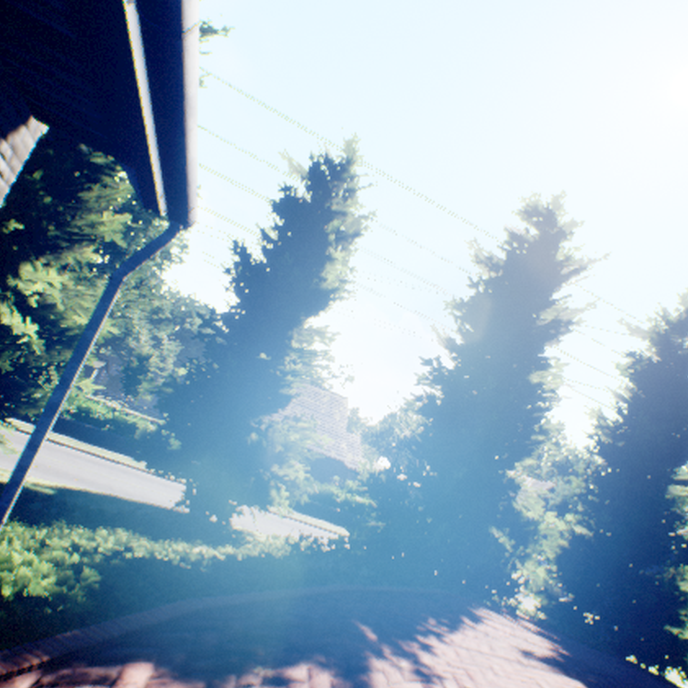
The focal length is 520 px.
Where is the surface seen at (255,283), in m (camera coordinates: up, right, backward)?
(1.31, -1.90, -12.05)

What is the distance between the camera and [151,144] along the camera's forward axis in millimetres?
3827

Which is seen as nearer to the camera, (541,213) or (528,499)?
(528,499)

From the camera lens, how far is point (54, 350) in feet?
33.5

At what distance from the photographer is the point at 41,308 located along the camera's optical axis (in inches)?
410

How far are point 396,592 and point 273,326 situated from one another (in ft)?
20.1

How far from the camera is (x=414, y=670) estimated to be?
447 cm

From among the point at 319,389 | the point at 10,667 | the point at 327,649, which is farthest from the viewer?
the point at 319,389

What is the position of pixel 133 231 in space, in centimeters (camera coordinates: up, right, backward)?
(1620, -3037, -8133)

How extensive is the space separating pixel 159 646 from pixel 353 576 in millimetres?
4417

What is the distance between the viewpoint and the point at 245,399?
11.4 m

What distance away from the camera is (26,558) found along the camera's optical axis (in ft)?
14.5

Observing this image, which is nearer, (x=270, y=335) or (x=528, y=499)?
(x=270, y=335)

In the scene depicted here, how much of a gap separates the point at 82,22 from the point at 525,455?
1171 cm

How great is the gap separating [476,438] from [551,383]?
2.36m

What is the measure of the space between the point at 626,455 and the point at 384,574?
908 cm

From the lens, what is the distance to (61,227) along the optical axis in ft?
36.2

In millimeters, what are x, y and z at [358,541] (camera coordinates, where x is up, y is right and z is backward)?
(-4619, 393, -11911)

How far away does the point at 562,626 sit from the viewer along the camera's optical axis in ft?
38.1

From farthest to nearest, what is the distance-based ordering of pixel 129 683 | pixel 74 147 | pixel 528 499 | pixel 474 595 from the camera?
pixel 528 499 → pixel 74 147 → pixel 474 595 → pixel 129 683

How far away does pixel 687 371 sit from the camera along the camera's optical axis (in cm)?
1377

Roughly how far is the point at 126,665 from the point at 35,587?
43.6 inches
